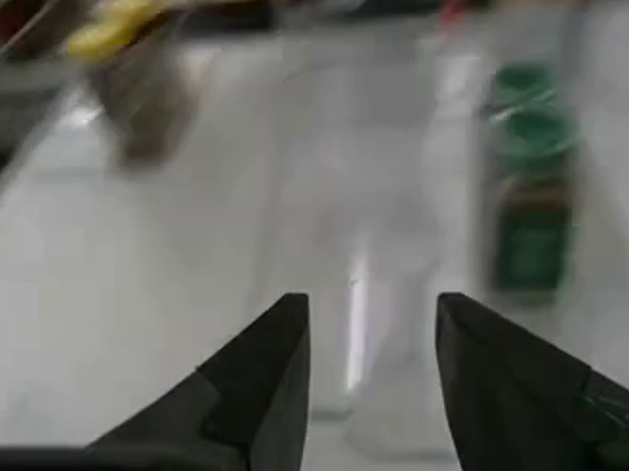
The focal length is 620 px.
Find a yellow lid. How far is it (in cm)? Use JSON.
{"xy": [94, 42], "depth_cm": 47.9}
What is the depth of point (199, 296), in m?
0.405
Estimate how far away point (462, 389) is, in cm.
9.0
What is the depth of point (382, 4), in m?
0.670
